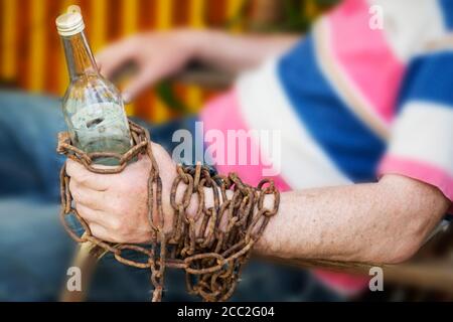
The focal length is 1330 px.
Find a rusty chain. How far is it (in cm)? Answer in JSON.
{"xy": [190, 234], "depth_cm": 154.1}
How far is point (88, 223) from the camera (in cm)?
157.1
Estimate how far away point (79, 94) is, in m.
1.554
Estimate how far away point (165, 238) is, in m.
1.536
